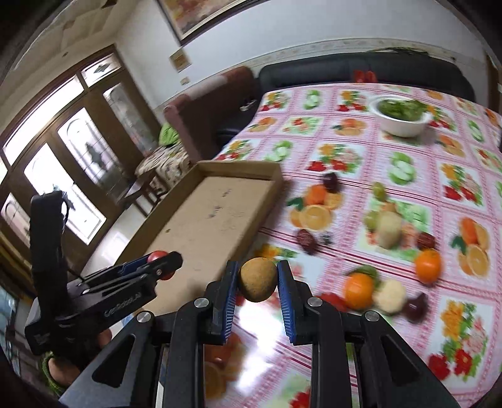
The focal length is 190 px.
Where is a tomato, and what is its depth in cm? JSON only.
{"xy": [156, 256], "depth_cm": 18.7}
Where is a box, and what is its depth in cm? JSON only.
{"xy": [213, 216], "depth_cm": 31.3}
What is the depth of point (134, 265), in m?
0.184
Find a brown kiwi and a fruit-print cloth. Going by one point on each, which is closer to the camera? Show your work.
Brown kiwi: at (257, 279), depth: about 10.9 cm
Fruit-print cloth: at (345, 150), depth: about 31.9 cm
Compare the depths: 10.9 < 31.9
Closer to the camera: brown kiwi
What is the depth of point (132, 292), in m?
0.107
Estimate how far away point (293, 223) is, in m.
0.259
